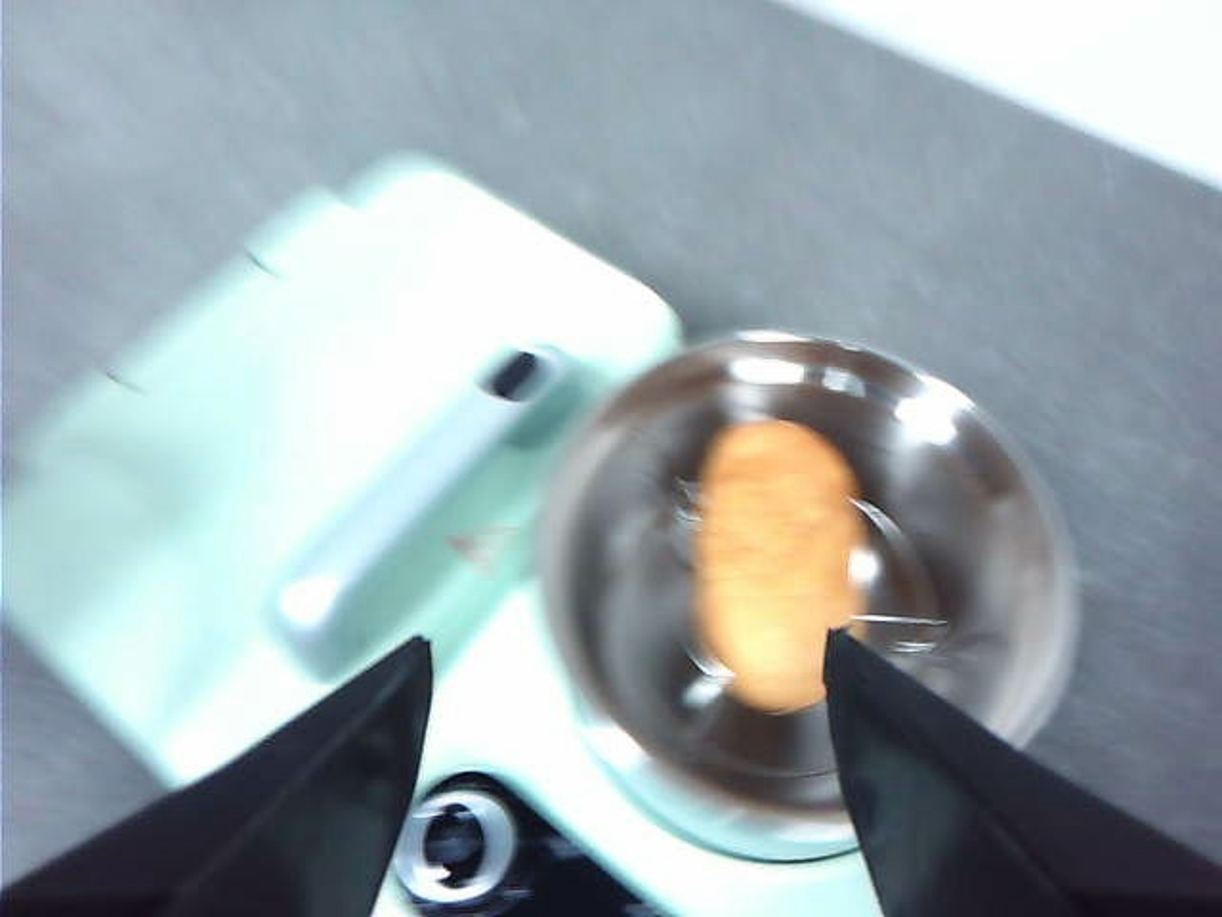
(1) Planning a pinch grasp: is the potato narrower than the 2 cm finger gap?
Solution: No
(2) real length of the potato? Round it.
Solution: around 9 cm
